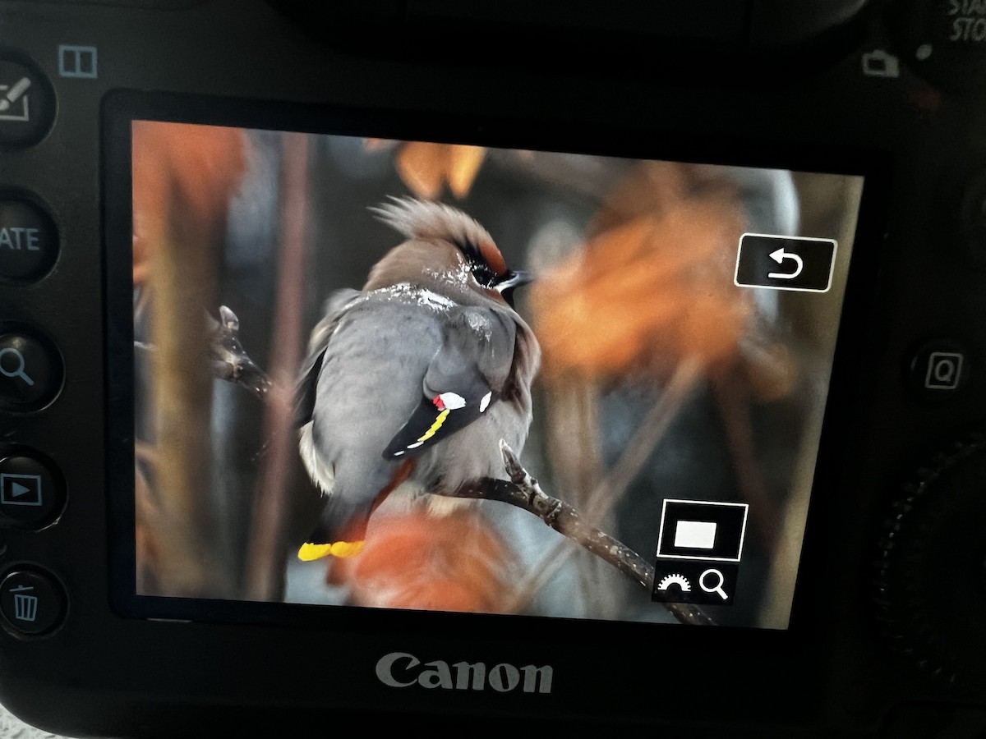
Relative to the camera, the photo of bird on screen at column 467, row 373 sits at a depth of 5 inches.
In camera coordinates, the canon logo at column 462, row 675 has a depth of 5 inches.
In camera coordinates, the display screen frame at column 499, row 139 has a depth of 4 inches.
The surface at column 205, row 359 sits 5 inches from the camera.
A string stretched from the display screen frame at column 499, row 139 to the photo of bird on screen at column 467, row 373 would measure 1 inch.
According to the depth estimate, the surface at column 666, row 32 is 4 inches from the camera.
